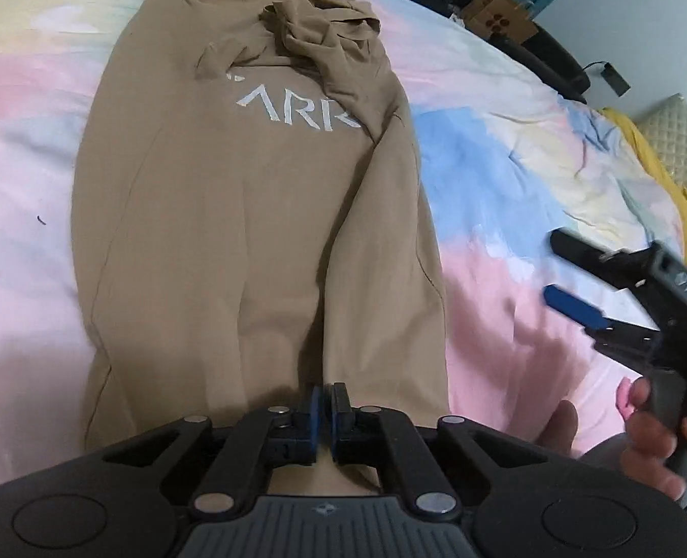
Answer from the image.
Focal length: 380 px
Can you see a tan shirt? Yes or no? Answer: yes
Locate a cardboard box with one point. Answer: (495,20)
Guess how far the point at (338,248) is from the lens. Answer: 22.0 cm
